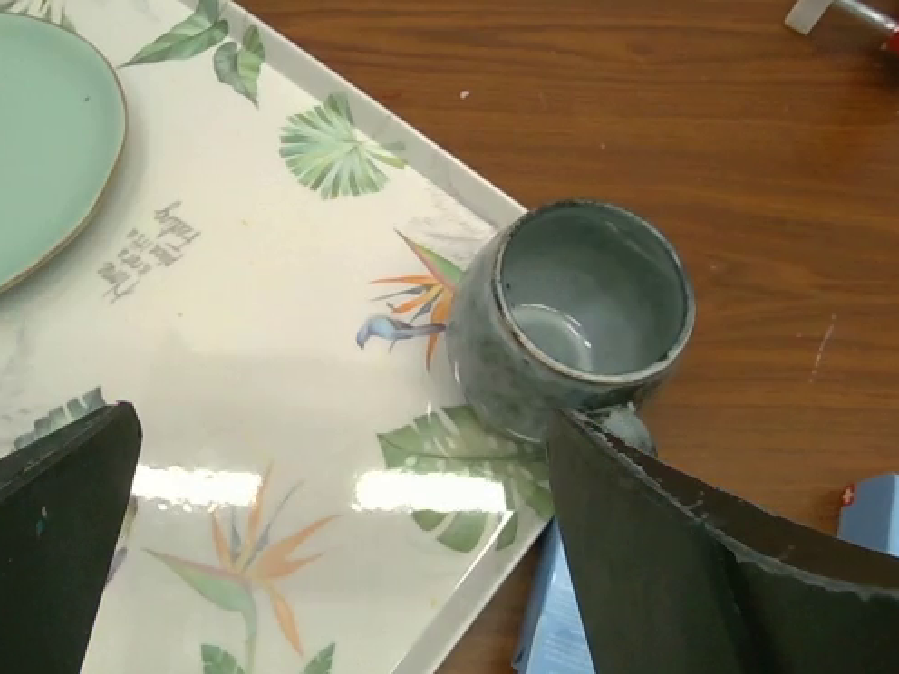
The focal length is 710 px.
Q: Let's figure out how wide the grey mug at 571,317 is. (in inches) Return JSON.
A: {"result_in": 3.5}
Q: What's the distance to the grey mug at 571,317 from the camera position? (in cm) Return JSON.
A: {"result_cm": 34.8}
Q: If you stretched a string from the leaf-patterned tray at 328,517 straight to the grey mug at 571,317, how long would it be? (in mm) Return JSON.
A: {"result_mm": 150}
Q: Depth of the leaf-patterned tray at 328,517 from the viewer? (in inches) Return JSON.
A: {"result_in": 12.3}
